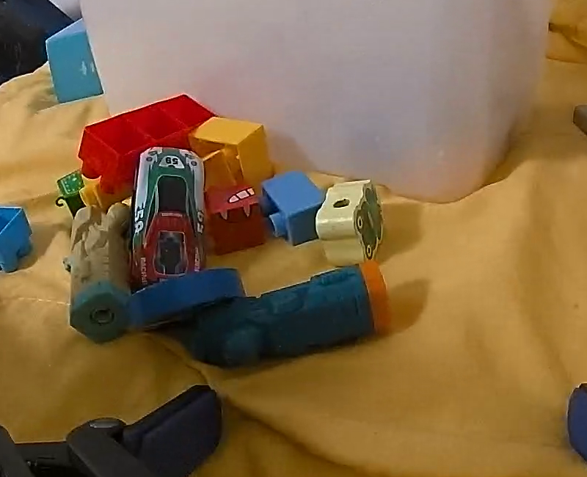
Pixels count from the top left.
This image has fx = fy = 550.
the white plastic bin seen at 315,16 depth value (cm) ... 21.1
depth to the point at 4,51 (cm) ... 104.5
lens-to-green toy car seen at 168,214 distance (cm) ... 20.2
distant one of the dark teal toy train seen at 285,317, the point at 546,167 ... point at 546,167
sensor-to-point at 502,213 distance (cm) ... 20.0
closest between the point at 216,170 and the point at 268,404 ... point at 268,404
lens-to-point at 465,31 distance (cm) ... 18.4
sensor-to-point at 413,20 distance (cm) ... 19.0
